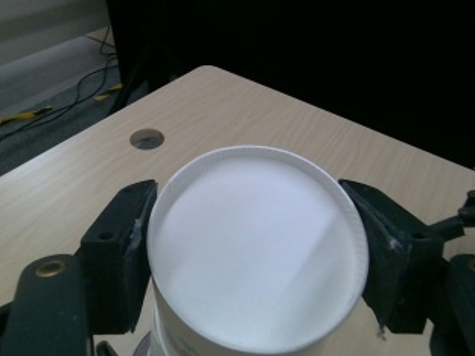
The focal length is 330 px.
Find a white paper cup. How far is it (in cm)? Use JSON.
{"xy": [258, 241], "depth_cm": 8.3}
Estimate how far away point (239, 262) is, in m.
0.080
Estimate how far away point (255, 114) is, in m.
0.541
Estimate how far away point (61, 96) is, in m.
1.700
